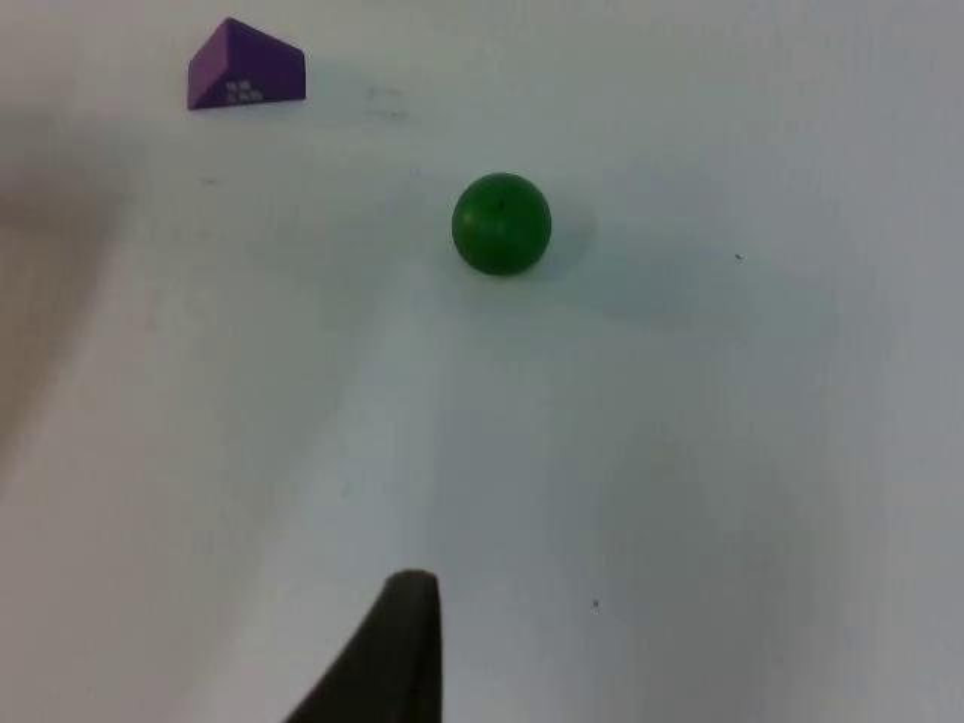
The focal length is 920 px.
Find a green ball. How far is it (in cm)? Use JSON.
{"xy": [500, 225], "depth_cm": 38.8}
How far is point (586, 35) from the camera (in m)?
0.467
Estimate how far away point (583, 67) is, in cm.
46.1
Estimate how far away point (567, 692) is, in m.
0.355
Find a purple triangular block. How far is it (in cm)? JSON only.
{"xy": [244, 68], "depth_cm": 44.0}
